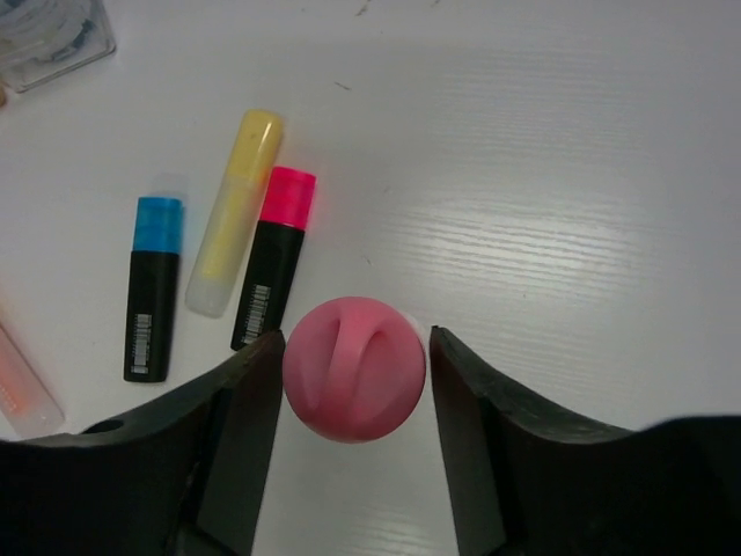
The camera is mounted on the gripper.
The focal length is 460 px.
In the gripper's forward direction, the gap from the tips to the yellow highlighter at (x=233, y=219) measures 4 inches.
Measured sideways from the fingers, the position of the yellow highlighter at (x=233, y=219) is 3 inches left.
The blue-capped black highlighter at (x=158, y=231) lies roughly 6 inches from the fingertips.
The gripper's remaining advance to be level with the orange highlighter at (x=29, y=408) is 1 inch.
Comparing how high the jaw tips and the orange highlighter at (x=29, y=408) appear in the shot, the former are higher.
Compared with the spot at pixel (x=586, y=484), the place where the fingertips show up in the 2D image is higher.
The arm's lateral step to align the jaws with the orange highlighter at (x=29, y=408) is 7 inches left.
